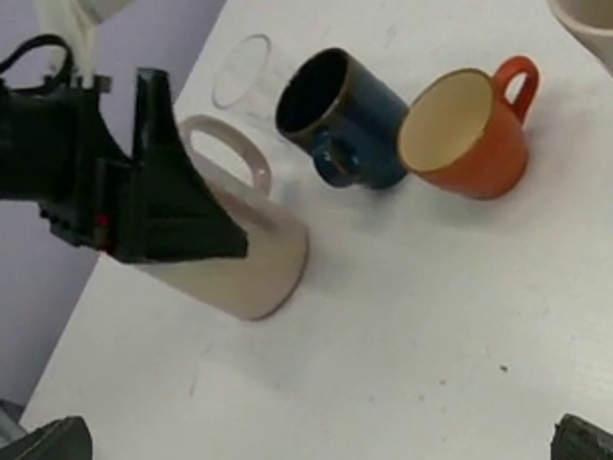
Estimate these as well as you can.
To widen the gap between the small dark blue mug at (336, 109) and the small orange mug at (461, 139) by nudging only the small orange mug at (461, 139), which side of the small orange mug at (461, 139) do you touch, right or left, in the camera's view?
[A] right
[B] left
[B]
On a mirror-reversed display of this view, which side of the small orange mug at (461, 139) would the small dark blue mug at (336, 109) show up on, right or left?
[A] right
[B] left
[A]
